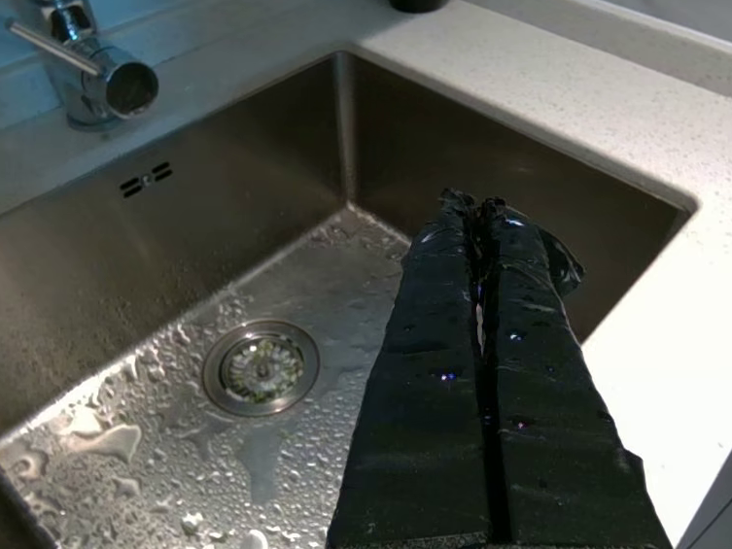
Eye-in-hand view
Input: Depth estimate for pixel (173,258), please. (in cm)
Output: 63.9 cm.
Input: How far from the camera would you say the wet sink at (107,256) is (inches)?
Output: 22.9 in.
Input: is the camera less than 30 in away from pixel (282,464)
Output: Yes.
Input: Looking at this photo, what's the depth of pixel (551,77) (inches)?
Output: 23.9 in.
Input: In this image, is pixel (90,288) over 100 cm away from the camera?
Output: No.
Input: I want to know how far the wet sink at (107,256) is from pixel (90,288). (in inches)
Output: 1.3 in.
